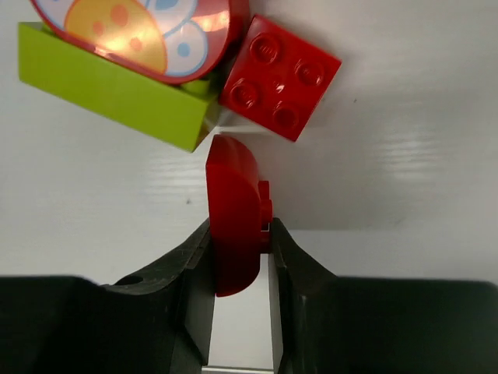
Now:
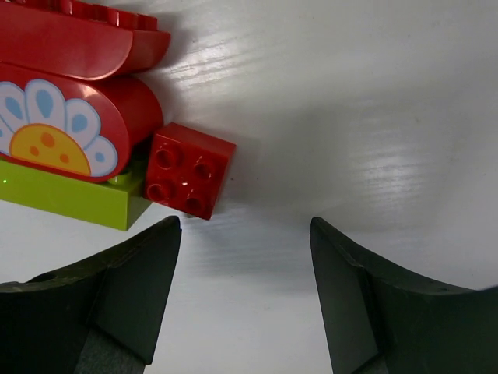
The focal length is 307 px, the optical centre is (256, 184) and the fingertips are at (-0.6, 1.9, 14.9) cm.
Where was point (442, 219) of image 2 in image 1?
out of view
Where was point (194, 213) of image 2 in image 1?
[279, 131]
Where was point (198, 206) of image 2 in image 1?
[288, 122]
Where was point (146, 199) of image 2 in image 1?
[222, 106]
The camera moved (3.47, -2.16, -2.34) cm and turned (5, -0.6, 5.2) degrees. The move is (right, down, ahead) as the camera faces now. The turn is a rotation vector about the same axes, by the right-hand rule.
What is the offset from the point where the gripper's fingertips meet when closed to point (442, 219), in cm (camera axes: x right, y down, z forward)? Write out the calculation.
In image 1: out of view, so can't triangulate
Depth ~ 14.2 cm
Right of the camera = (x - centre x) * depth / focal length = (442 - 256) * 14.2 / 307 = 8.6 cm
Down from the camera = (y - centre y) * depth / focal length = (219 - 184) * 14.2 / 307 = 1.6 cm
Offset = (right, down, depth) - fingertips = (8.6, 1.6, 14.2) - (-0.6, 1.9, 14.9) = (9.2, -0.3, -0.7) cm
Is that point where the fingertips would close? no
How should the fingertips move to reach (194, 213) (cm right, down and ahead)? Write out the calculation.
In image 1: (279, 131)
Lens distortion: small
Corrected for the turn = (279, 131) rotated by (-5, 0.6, -5.2) degrees = (278, 156)
Disparity in x = 278 - 194 = 84 px
Pixels from centre = 278 - 256 = 22 px
Depth = (focal length * move right - pixels from centre * move ahead) / disparity = (307 * 3.47 - 22 * (-2.34)) / 84 = (1065.29 - (-51.48)) / 84 = 1116.77 / 84 = 13.3 cm
Right of the camera = (x - centre x) * depth / focal length = (194 - 256) * 13.3 / 307 = -2.7 cm
Down from the camera = (y - centre y) * depth / focal length = (213 - 184) * 13.3 / 307 = 1.3 cm
Offset = (right, down, depth) - fingertips = (-2.7, 1.3, 13.3) - (-0.6, 1.9, 14.9) = (-2.1, -0.6, -1.6) cm
Is that point where the fingertips would close? maybe
